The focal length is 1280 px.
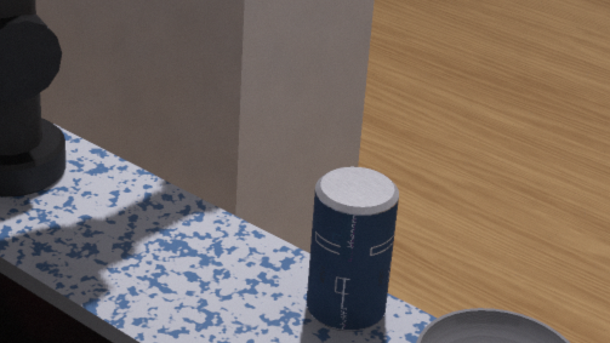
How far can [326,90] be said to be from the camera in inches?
85.45

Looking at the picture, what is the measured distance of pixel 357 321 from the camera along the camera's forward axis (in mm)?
1039

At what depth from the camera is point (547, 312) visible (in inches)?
99.41

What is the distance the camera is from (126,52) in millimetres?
2094

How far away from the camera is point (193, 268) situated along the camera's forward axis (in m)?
1.106

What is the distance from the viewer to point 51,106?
7.488ft

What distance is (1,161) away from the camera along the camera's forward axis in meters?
1.167

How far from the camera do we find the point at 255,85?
198.9cm
